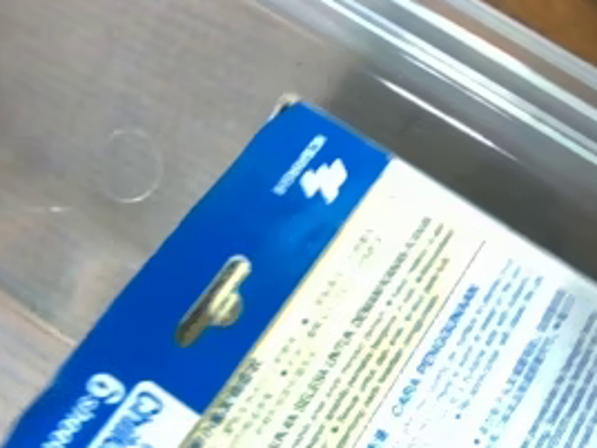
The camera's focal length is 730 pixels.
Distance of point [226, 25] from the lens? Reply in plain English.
About 199 millimetres from the camera.
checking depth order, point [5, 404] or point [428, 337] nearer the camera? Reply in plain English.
That would be point [428, 337].
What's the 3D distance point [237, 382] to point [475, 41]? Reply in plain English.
103 millimetres
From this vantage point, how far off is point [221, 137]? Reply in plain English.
I'd estimate 201 millimetres.
